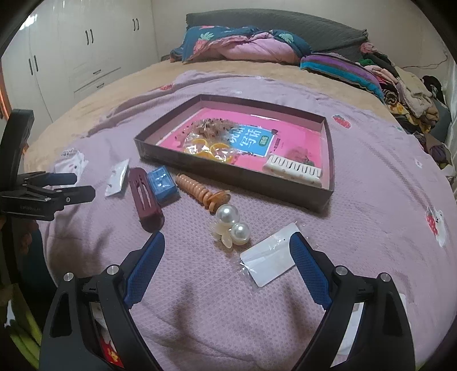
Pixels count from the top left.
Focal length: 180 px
Q1. If I'm looking through this camera, how far away is the blue box at pixel x=162, y=185?
A1. 21.4 centimeters

Q2. Which is at a greater distance from the camera, the white packet or the maroon hair clip at pixel x=146, y=197?
A2. the maroon hair clip

Q3. Does a 6 centimeters opening suffice to grasp the blue box at pixel x=162, y=185 across its width?
A3. yep

Q4. Camera-to-shallow box at pixel x=234, y=177 range?
A4. 21.8 centimeters

